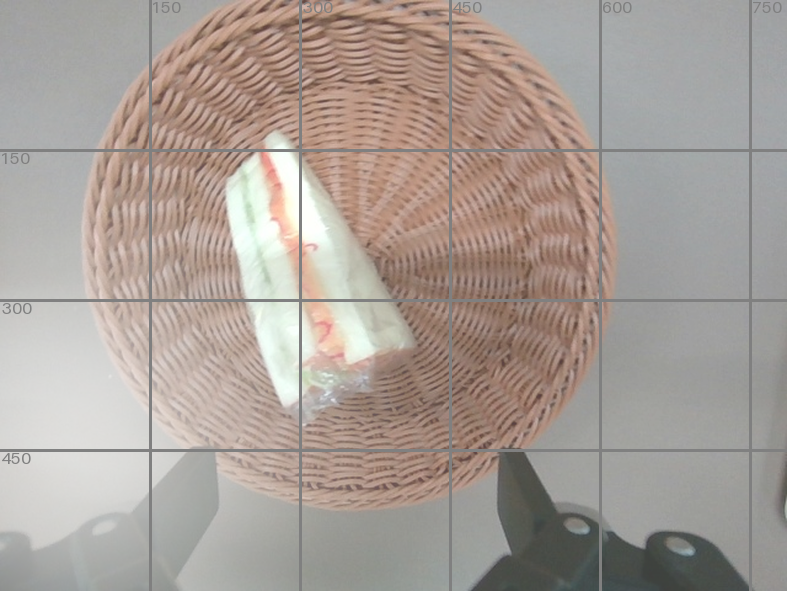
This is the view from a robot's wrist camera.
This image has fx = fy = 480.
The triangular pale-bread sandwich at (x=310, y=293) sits 21 centimetres from the camera.
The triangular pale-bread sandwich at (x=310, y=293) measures 6 centimetres across.
